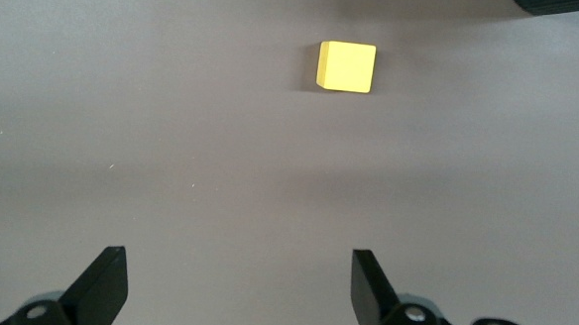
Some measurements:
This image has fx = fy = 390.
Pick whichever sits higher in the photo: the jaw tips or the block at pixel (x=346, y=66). the block at pixel (x=346, y=66)
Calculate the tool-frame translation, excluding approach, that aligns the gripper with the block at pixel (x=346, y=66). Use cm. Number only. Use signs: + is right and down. 9.4, -8.6
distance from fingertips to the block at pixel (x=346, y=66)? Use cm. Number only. 27.6
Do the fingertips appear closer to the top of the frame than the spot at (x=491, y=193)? no
